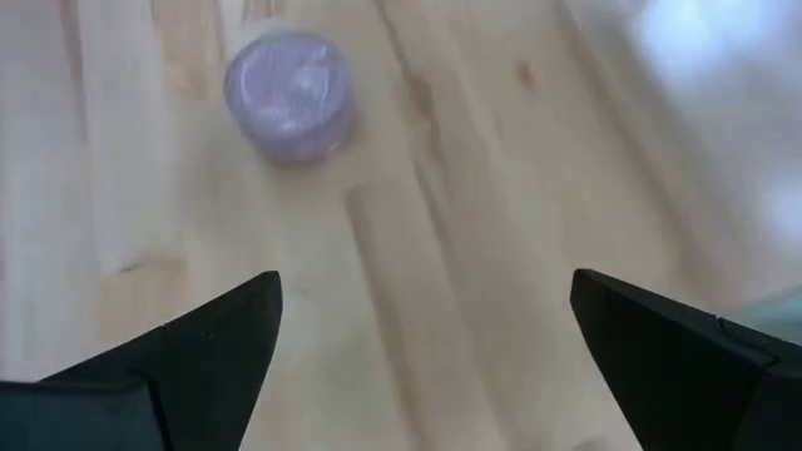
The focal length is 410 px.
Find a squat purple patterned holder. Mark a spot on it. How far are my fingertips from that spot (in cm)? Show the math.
Where the fingertips would meet: at (437, 295), depth ≈ 10.9 cm
Squat purple patterned holder: at (288, 77), depth ≈ 20.2 cm
Forward = object depth - fingertip depth = 20.2 - 10.9 = 9.3 cm
Right of the fingertips ≈ -6.4 cm
Down from the fingertips ≈ -9.2 cm
Straight-line distance = sqrt(forward^2 + right^2 + down^2) = sqrt(9.3^2 + (-6.4)^2 + (-9.2)^2) = 14.6 cm
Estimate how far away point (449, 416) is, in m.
0.197
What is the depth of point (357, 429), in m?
0.193
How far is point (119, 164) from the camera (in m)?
0.226
